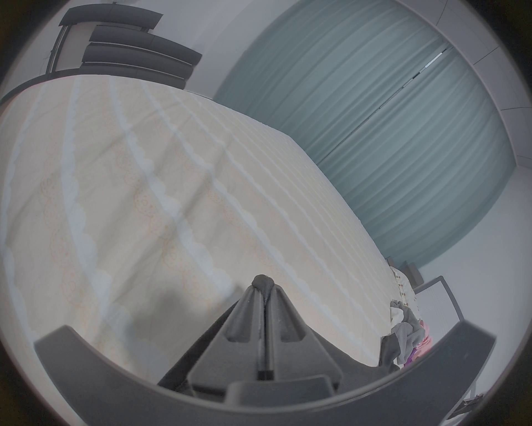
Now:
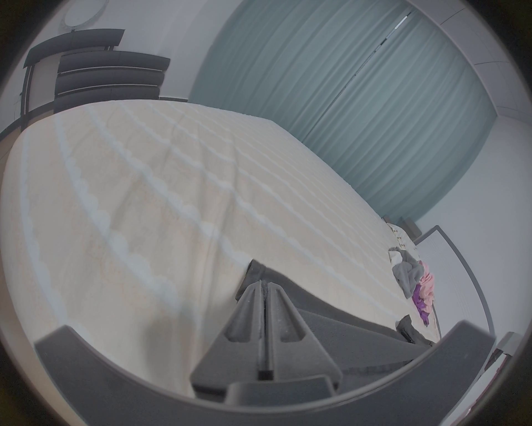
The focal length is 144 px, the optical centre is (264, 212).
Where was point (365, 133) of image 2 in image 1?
[384, 168]
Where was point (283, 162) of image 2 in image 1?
[289, 183]
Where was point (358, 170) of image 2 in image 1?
[369, 206]
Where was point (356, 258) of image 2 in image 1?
[354, 330]
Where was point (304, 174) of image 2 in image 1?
[312, 202]
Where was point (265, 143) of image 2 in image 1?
[272, 156]
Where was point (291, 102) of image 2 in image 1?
[313, 122]
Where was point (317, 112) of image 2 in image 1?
[338, 137]
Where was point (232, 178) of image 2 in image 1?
[194, 194]
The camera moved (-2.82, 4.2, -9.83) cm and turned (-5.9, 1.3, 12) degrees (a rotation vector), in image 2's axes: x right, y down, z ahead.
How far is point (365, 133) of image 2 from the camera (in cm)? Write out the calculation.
Same point in image 1: (384, 168)
Lens distortion: too large to triangulate
Depth ≈ 111.3 cm
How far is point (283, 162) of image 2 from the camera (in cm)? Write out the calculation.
Same point in image 1: (289, 183)
Lens distortion: small
Without the rotation = (289, 183) rotated by (5.9, -1.3, -12) degrees = (278, 163)
Disparity in x = 278 - 283 = -5 px, too small to triangulate
Depth ≈ 45.5 cm
